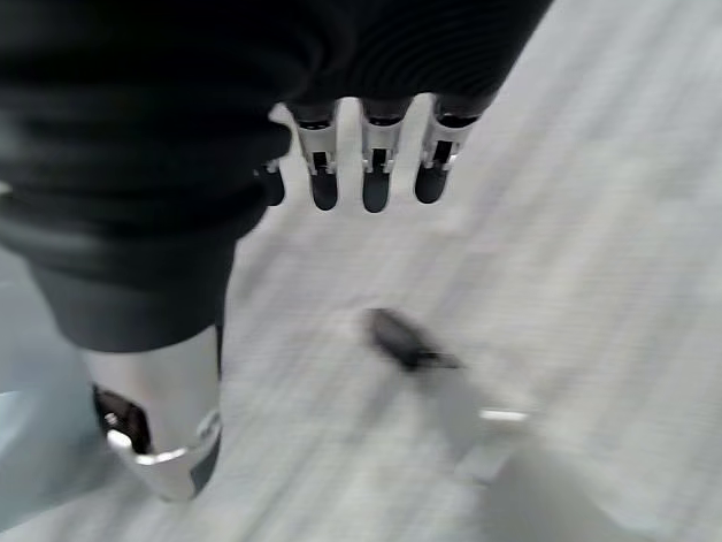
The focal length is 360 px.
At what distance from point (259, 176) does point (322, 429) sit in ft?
1.807

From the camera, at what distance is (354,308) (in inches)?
22.53

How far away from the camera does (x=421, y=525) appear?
1.723 ft

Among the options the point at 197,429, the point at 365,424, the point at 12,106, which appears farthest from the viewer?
the point at 365,424

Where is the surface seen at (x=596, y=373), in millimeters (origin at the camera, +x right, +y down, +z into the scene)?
(346, 151, 545)

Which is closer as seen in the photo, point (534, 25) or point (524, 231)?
point (534, 25)

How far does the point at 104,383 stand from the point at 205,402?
20 millimetres

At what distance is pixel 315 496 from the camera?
537mm

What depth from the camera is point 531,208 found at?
0.582 meters

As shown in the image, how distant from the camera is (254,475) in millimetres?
543

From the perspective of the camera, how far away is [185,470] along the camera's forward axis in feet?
0.263

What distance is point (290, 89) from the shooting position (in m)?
0.062

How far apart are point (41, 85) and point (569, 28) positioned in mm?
784

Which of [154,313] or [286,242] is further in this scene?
[286,242]

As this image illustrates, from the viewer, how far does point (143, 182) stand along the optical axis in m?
0.047

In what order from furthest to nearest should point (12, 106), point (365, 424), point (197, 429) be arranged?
point (365, 424)
point (197, 429)
point (12, 106)

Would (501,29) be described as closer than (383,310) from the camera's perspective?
Yes

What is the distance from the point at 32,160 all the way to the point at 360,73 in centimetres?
6.4

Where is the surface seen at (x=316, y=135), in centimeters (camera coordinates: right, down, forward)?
(-1.7, -5.3, 14.3)

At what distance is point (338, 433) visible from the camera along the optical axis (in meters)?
0.547

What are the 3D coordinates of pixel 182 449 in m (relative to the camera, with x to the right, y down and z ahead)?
(-0.039, 0.039, 0.076)

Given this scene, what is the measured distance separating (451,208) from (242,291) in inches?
14.25

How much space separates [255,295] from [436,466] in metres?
0.382
